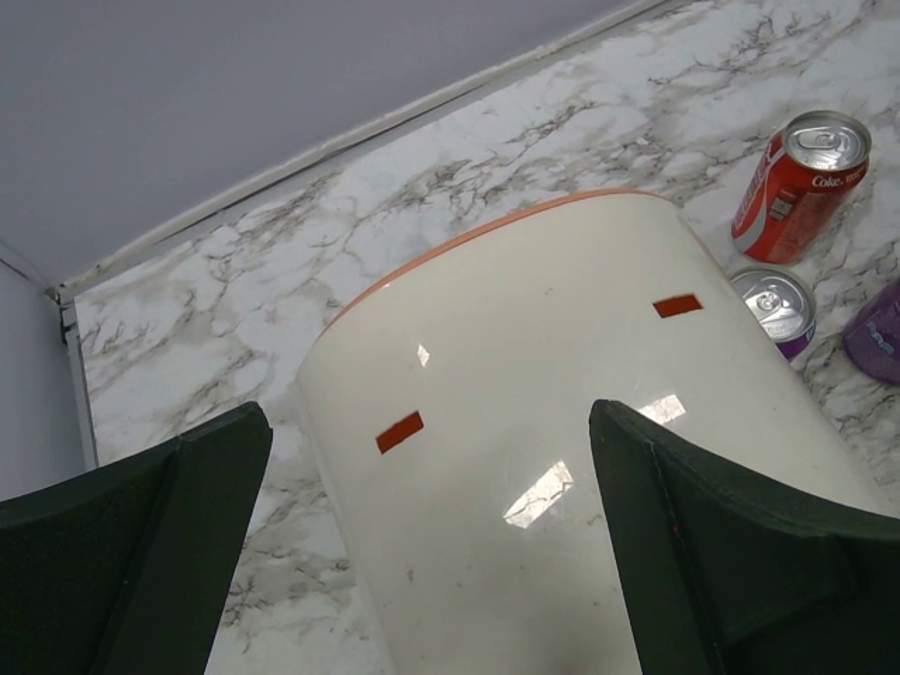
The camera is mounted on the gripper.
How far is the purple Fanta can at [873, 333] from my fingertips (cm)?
roughly 38.1 cm

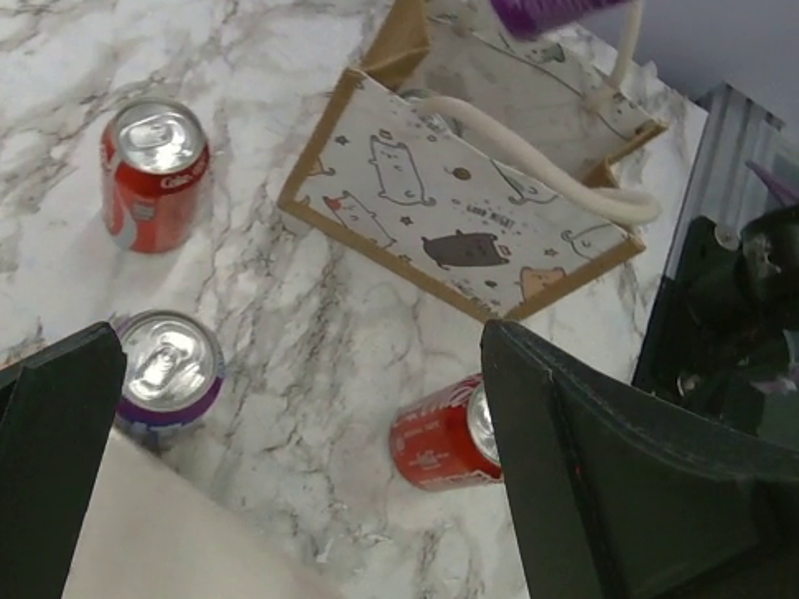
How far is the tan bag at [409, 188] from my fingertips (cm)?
roughly 31.9 cm

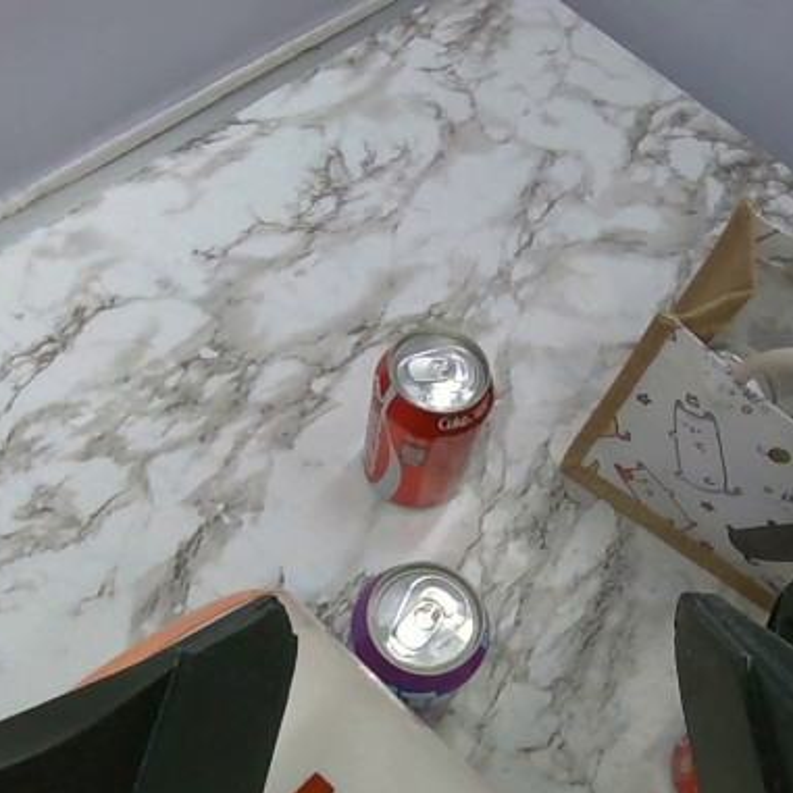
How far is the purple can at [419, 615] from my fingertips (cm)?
roughly 22.7 cm

